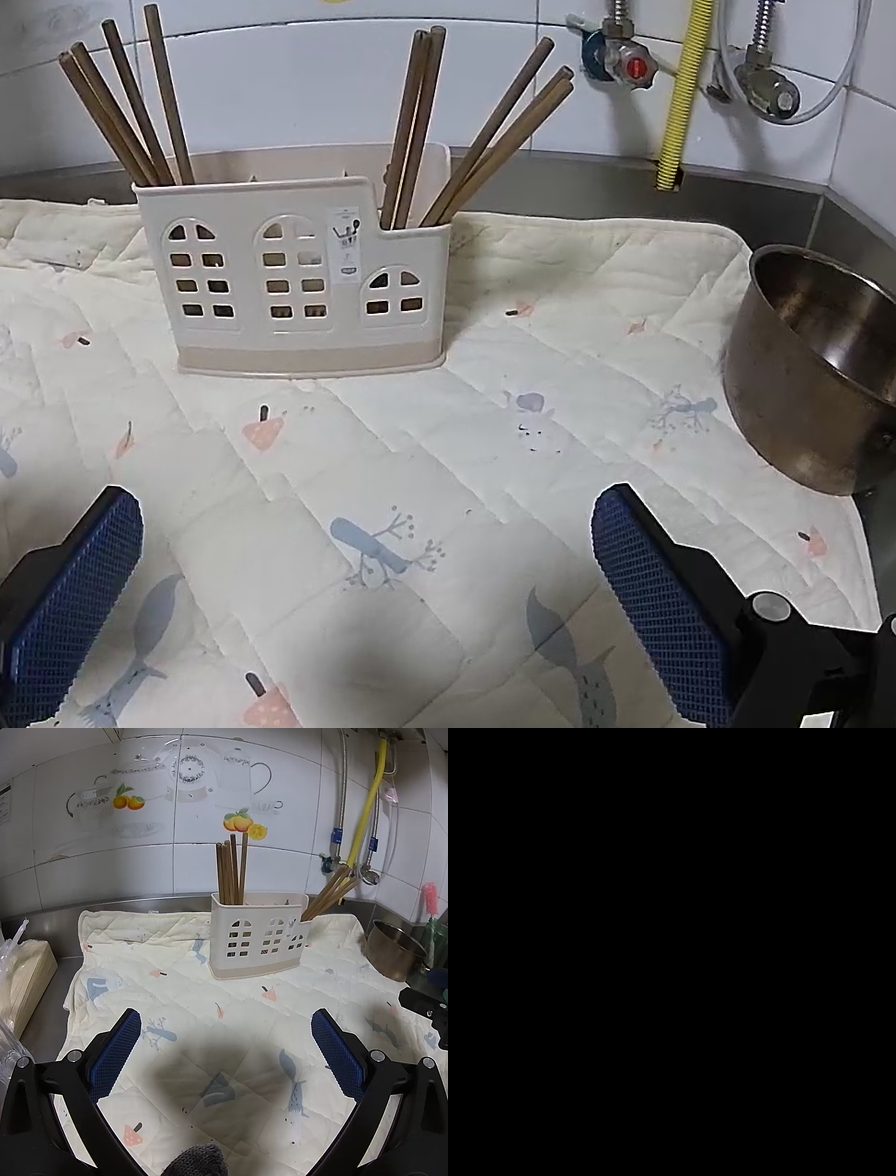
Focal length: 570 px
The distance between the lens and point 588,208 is 0.456 m.
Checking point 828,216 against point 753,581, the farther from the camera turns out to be point 828,216.
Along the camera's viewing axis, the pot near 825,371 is 0.268 m out.
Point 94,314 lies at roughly 0.416 m from the camera.
